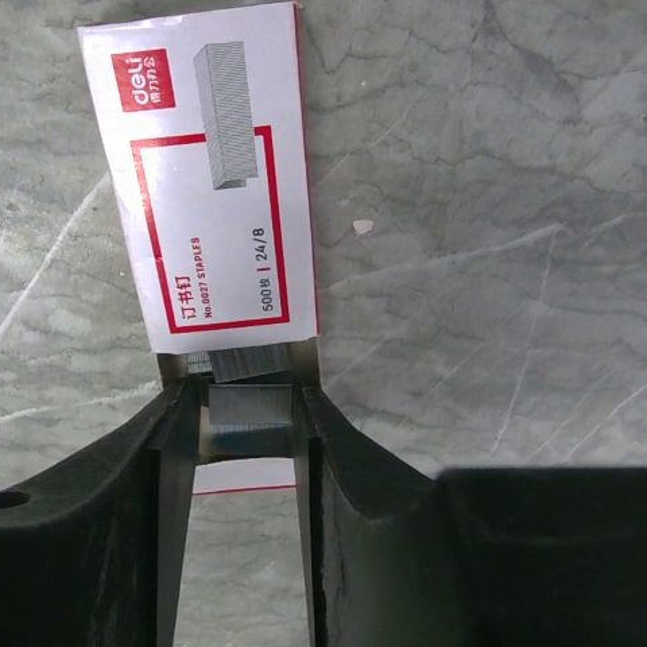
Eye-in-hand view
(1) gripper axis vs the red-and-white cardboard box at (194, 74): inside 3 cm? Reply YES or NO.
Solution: NO
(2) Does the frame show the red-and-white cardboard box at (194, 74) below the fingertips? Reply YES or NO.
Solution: NO
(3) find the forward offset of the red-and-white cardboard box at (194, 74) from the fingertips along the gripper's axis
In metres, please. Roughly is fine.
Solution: 0.02
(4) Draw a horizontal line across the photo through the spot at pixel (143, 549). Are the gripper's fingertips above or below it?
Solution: above
